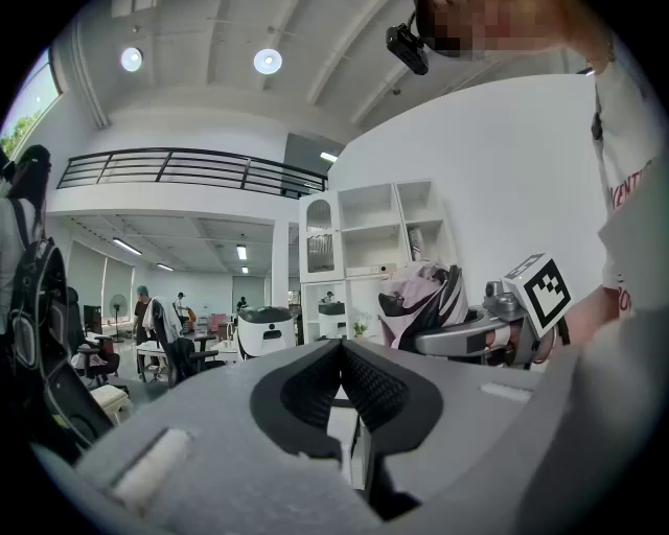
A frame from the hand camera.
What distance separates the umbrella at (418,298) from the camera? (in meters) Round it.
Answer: I'd say 0.17 meters.
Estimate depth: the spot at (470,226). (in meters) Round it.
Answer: Approximately 0.69 meters.
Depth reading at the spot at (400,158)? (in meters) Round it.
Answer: The depth is 1.27 meters.
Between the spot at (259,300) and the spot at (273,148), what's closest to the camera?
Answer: The spot at (273,148) is nearer the lens.
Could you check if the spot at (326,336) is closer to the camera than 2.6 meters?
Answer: Yep
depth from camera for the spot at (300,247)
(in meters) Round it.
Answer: It's 1.06 meters away.
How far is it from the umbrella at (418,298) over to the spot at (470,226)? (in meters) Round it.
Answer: 0.85 meters
